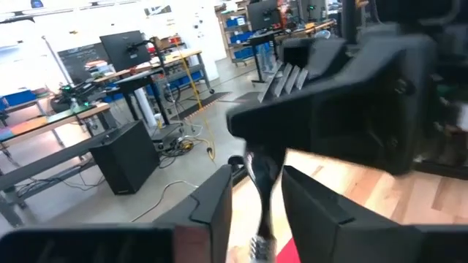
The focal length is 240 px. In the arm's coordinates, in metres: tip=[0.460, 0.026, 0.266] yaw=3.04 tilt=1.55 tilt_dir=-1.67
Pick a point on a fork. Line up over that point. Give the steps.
Fork: pixel (264, 185)
Where the gripper would land: (257, 174)
Error right in the image ≈ 0.002 m
Error up in the image ≈ -0.002 m
Image right, in the arm's axes = (cos(yaw), sin(yaw)) = (cos(3.04), sin(3.04)) = (-0.995, 0.101)
Image up, in the arm's axes = (-sin(yaw), cos(yaw)) = (-0.101, -0.995)
Move = error right × image right + error up × image up = 0.002 × (-0.995, 0.101) + (-0.002) × (-0.101, -0.995) = (-0.002, 0.002) m
New position = tip + move = (0.460, 0.026) + (-0.002, 0.002) = (0.458, 0.028) m
Distance to move = √((-0.002)² + 0.002²) = 0.003 m
Lined up before moving (within 0.02 m)? 0.003 < 0.02, so yes
